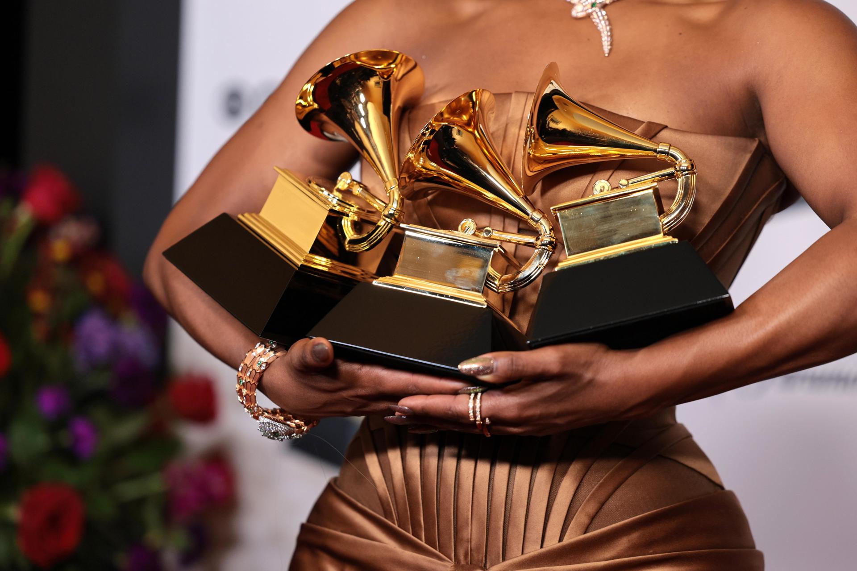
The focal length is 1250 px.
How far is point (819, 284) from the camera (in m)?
0.765
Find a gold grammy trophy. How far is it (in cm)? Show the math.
Pixel: (310, 211)
Opposite edges: (241, 319), (403, 55)
Apparent size = √((403 - 241)² + (319 - 55)²) = 310 px
Actual size ≈ 21.9 cm
Distance from the camera = focal length · actual size / apparent size = 1250 · 21.9 / 310 = 88.3 cm
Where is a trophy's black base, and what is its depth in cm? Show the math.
Pixel: (414, 329)
Opposite edges: (313, 328), (525, 340)
Apparent size = √((525 - 313)² + (340 - 328)²) = 212 px
Actual size ≈ 13.5 cm
Distance from the camera = focal length · actual size / apparent size = 1250 · 13.5 / 212 = 79.6 cm
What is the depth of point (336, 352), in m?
0.806
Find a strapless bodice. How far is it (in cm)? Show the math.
Pixel: (706, 225)
Opposite edges: (364, 170), (782, 194)
Apparent size = √((782 - 364)² + (194 - 170)²) = 419 px
Actual size ≈ 29.7 cm
Distance from the camera = focal length · actual size / apparent size = 1250 · 29.7 / 419 = 88.6 cm
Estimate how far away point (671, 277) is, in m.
0.758
